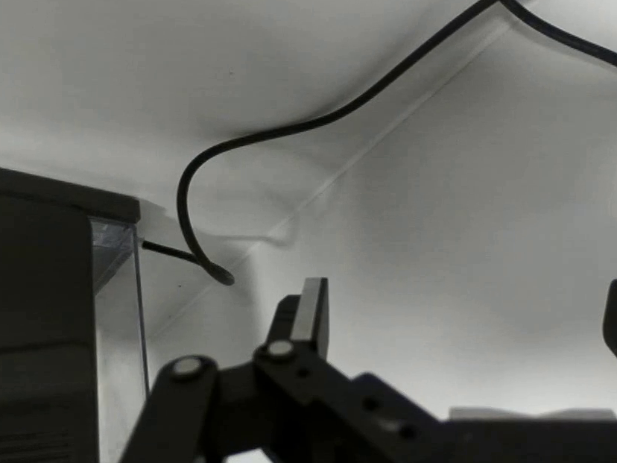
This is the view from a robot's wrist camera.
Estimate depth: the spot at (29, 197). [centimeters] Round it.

It's about 38 cm away.

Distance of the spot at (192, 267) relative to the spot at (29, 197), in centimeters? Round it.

Best guess: 21 cm.

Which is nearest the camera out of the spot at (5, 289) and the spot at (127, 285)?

I'd say the spot at (5, 289).

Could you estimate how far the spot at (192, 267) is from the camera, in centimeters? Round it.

Close to 57 cm.

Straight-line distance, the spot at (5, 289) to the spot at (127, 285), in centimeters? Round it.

Around 8 cm.

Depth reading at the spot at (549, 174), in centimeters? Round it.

Estimated at 32 cm.

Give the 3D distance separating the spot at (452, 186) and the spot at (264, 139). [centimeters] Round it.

Around 15 cm.

